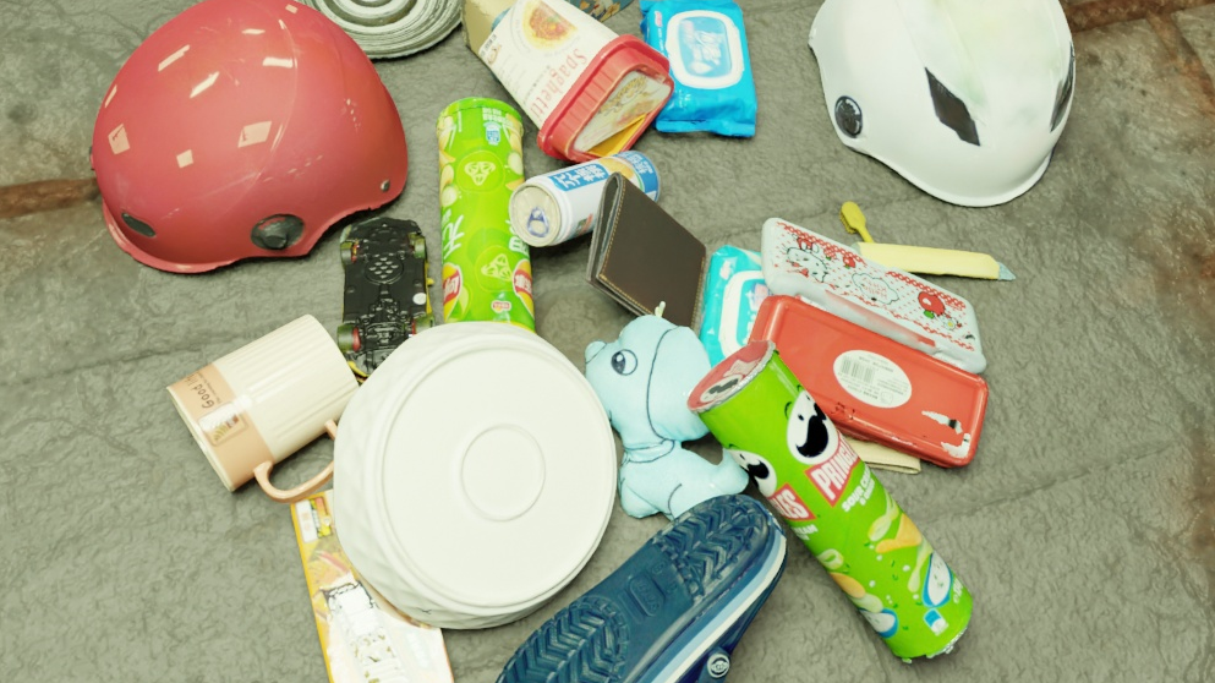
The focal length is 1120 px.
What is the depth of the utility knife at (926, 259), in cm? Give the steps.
Edges: (860, 254), (1009, 269)
Actual size across the line of sight ≈ 12.5 cm
Size in the image = √((1009 − 860)² + (269 − 254)²) = 150 px
Distance = focal length × actual size ÷ size in the image = 1120 × 12.5 ÷ 150 = 93.3 cm
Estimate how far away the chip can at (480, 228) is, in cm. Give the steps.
Edges: (483, 97), (489, 321)
Actual size across the line of sight ≈ 17.5 cm
Size in the image = √((489 − 483)² + (321 − 97)²) = 224 px
Distance = focal length × actual size ÷ size in the image = 1120 × 17.5 ÷ 224 = 87.5 cm
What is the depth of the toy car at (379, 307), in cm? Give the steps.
Edges: (365, 220), (365, 379)
Actual size across the line of sight ≈ 12.0 cm
Size in the image = 379 − 220 = 159 px
Distance = focal length × actual size ÷ size in the image = 1120 × 12.0 ÷ 159 = 84.5 cm
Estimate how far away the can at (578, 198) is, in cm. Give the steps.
Edges: (509, 221), (658, 178)
Actual size across the line of sight ≈ 12.2 cm
Size in the image = √((658 − 509)² + (221 − 178)²) = 155 px
Distance = focal length × actual size ÷ size in the image = 1120 × 12.2 ÷ 155 = 88.2 cm
